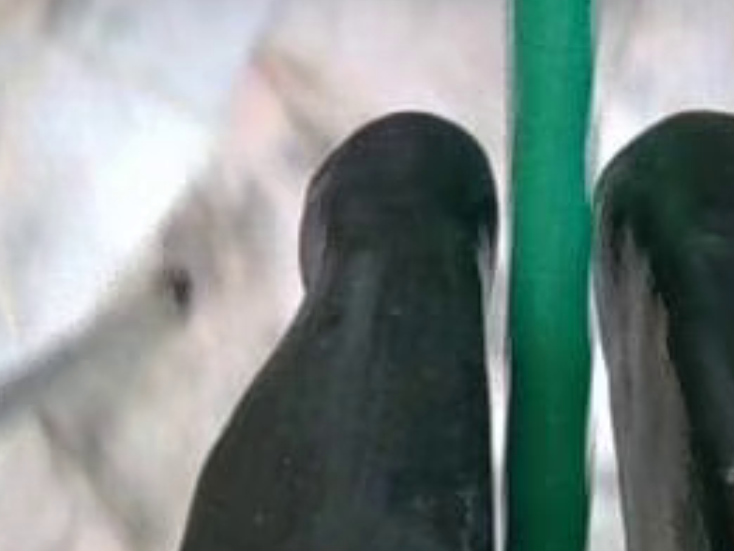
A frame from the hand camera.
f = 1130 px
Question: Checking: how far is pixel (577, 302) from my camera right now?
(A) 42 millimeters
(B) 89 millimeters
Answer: (B) 89 millimeters

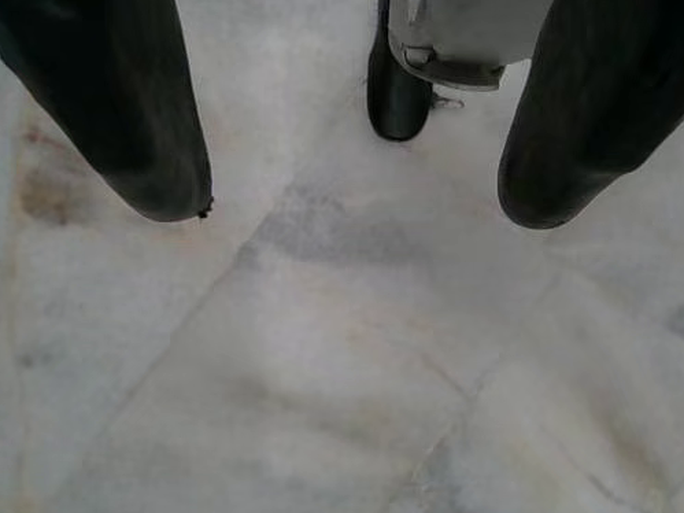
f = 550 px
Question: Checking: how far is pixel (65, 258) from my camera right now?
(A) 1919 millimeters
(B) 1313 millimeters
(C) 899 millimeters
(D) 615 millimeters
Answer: (D) 615 millimeters

